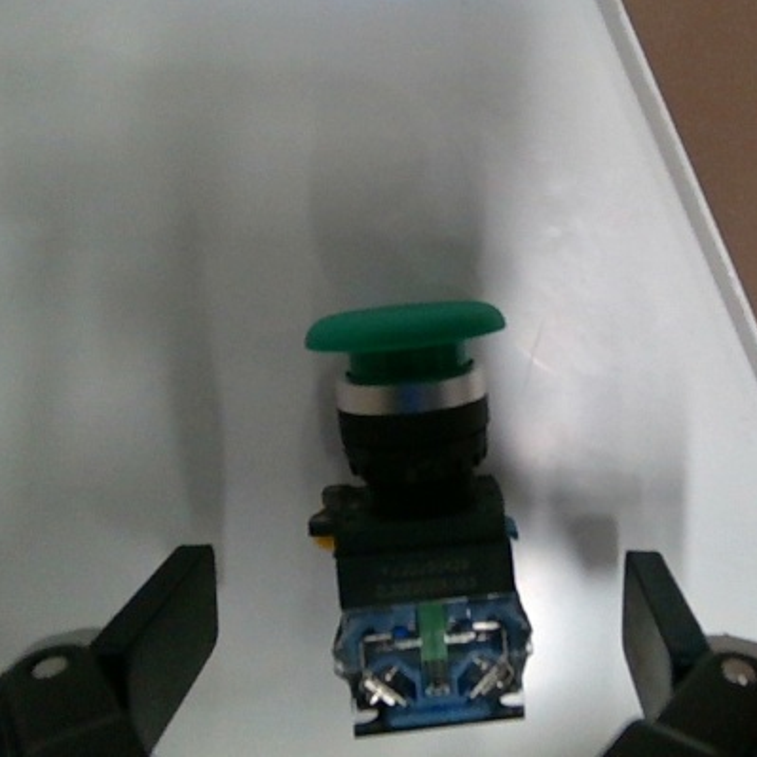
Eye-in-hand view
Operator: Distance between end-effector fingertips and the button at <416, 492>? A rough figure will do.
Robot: 3 cm
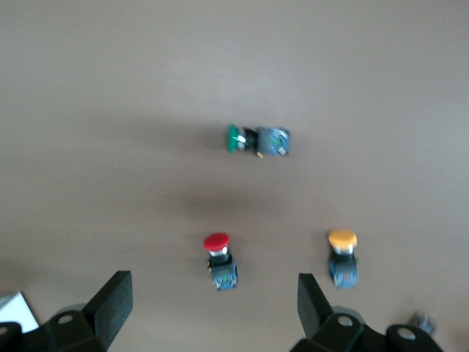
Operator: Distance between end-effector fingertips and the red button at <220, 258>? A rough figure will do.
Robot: 25 cm
